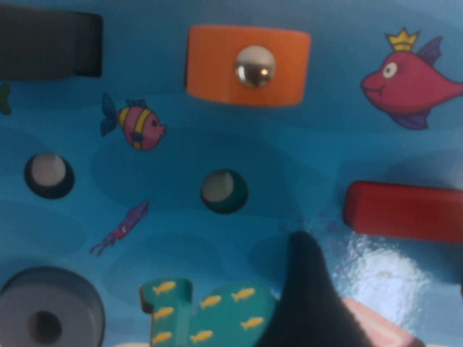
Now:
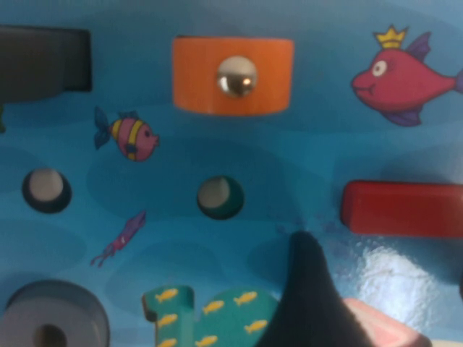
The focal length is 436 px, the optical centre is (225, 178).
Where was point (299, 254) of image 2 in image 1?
on the gripper
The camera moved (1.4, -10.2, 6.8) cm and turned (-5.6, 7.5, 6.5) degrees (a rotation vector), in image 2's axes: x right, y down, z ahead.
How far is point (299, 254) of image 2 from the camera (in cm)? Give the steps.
In image 1: it moves with the camera, so can't triangulate
Depth by eye ≈ 10.0 cm
